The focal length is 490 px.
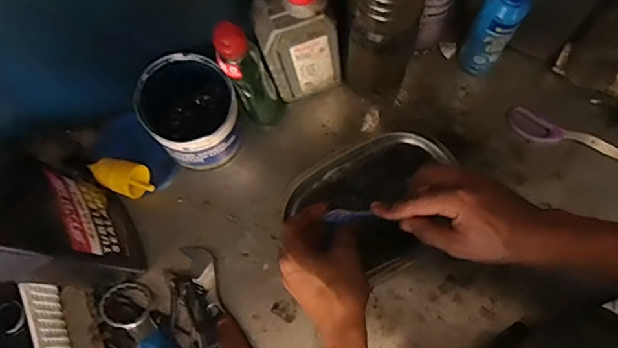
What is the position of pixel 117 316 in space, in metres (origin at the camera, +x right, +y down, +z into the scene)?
(-0.211, 0.162, 0.564)

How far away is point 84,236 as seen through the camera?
0.476 m

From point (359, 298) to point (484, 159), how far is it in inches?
10.68

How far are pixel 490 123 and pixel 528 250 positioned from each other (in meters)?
0.236

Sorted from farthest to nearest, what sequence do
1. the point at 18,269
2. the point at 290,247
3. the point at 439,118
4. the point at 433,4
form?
the point at 439,118
the point at 433,4
the point at 290,247
the point at 18,269

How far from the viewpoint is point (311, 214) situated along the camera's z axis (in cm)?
50.8

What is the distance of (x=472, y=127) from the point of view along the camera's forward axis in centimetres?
60.3

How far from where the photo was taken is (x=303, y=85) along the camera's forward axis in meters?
0.596

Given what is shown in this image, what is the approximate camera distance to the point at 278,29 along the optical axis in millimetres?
487

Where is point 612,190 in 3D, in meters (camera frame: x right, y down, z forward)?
(0.375, 0.020, 0.564)

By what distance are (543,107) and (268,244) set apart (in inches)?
15.14

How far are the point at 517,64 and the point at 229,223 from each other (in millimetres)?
415

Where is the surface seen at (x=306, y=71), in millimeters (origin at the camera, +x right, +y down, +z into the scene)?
(1, -114, 569)

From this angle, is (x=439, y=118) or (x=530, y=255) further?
(x=439, y=118)

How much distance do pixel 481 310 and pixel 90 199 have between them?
0.437m

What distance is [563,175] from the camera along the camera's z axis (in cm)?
58.0

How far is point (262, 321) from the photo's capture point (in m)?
0.560

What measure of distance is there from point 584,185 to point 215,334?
18.68 inches

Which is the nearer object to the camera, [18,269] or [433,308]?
[18,269]

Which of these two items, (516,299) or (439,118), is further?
(439,118)

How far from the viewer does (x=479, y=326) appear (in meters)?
0.528

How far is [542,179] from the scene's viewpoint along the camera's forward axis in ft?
1.912

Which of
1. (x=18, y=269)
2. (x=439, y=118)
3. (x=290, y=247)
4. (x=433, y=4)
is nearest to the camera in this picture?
(x=18, y=269)
